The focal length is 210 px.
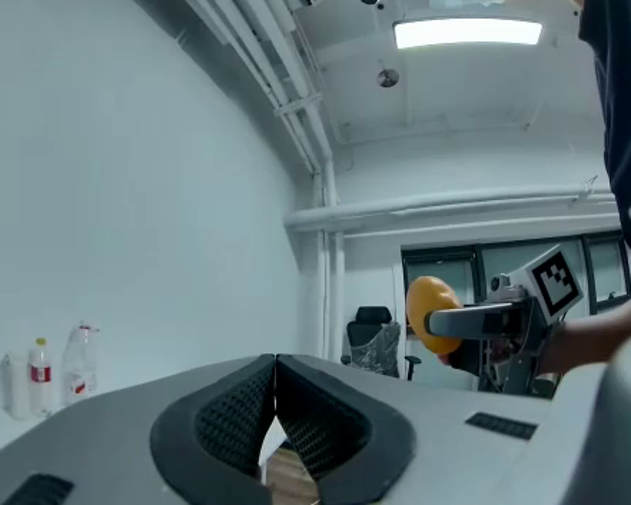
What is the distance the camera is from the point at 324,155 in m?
2.265

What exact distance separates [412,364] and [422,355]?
0.780 meters

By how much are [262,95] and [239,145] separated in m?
0.979

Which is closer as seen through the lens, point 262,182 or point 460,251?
point 262,182

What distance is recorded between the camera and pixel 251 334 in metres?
1.472

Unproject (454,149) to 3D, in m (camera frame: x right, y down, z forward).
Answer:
(1.677, -1.183, 2.271)

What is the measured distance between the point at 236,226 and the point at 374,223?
4.490ft

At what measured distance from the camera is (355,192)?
7.887ft

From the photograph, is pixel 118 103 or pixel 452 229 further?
pixel 452 229

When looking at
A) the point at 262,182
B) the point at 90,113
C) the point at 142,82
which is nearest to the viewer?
the point at 90,113

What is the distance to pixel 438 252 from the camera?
2.419 meters

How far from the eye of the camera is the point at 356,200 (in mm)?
2376

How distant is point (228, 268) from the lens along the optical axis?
1288mm

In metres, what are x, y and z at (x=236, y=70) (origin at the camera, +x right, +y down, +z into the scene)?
(-0.637, -1.649, 1.496)

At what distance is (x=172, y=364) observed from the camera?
80.6 centimetres

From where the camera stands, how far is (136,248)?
0.697 meters

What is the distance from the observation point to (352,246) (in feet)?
8.031

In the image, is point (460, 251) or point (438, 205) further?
point (460, 251)

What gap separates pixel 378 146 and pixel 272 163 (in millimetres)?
1349

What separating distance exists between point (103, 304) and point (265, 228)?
1.383 metres

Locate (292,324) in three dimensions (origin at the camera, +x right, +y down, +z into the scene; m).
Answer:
(-0.227, 0.758, 2.211)

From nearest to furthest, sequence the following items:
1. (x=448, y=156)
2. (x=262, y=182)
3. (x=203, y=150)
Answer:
(x=203, y=150) → (x=262, y=182) → (x=448, y=156)

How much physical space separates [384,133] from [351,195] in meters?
0.964
